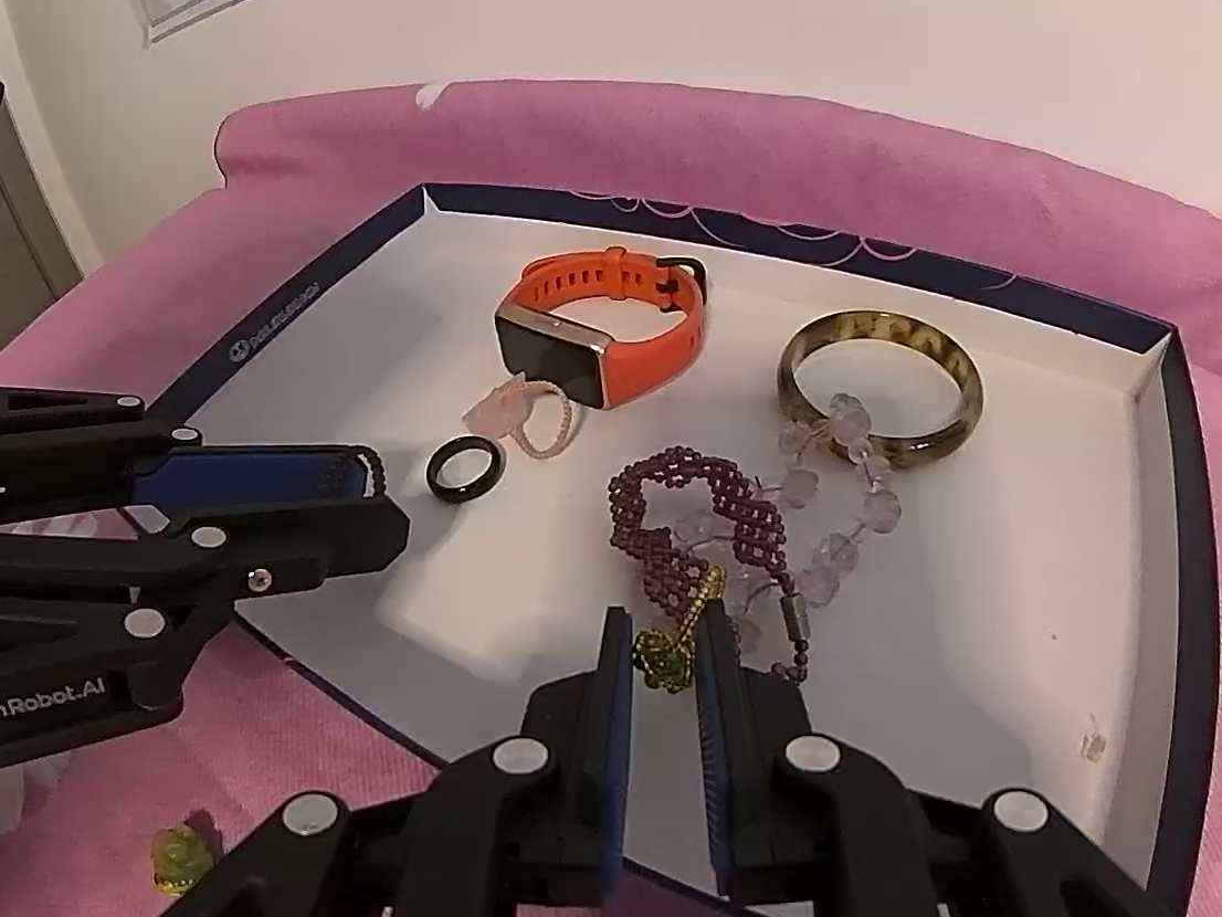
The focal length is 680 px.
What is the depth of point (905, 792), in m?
0.07
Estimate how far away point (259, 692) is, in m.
0.15
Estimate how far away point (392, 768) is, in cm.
13.3
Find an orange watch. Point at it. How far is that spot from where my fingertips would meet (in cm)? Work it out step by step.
Where the fingertips would meet: pixel (664, 647), depth: about 12.9 cm
Orange watch: pixel (601, 371), depth: about 18.8 cm
Forward = object depth - fingertip depth = 18.8 - 12.9 = 5.9 cm
Right of the fingertips: about -1.7 cm
Down from the fingertips: about -6.2 cm
Distance = sqrt(forward^2 + right^2 + down^2) = sqrt(5.9^2 + (-1.7)^2 + (-6.2)^2) = 8.7 cm
